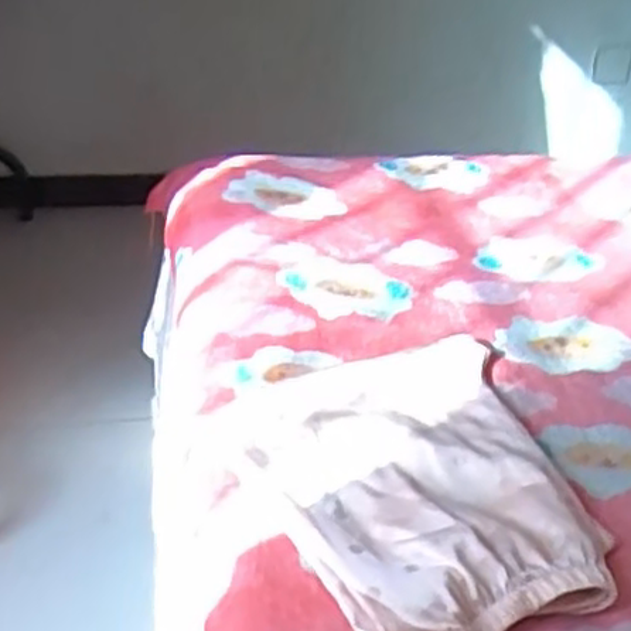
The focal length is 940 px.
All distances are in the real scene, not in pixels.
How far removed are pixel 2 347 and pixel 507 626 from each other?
1.21m

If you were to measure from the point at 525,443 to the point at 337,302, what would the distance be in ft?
0.94

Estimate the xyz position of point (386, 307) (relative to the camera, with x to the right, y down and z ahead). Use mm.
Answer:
(80, -9, 1062)

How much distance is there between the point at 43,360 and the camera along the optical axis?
1648 millimetres

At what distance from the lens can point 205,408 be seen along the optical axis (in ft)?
2.92

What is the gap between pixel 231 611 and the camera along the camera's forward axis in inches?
27.54

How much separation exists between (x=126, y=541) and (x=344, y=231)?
55.3 centimetres

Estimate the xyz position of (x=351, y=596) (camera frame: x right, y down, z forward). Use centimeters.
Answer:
(2.7, 20.7, 70.4)

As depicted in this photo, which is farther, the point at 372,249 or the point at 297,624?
the point at 372,249

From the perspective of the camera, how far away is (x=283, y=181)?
124.4 centimetres

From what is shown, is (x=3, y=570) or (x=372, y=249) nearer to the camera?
(x=372, y=249)

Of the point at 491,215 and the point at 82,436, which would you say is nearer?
the point at 491,215

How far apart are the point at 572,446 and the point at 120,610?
29.28 inches

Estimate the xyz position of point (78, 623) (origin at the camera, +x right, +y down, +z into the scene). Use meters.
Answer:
(-0.336, 0.436, 1.347)

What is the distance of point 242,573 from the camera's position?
28.51 inches

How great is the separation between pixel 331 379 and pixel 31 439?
0.69 meters

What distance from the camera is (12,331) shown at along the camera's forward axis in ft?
5.61

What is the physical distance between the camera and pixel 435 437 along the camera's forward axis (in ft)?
2.82

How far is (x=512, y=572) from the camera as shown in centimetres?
72.6

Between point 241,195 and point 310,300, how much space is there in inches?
9.07

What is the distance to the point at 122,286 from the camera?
1760 mm

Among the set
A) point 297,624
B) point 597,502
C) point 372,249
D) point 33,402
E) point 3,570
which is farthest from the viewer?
point 33,402

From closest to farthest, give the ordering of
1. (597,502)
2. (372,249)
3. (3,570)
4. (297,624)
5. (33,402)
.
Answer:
(297,624), (597,502), (372,249), (3,570), (33,402)
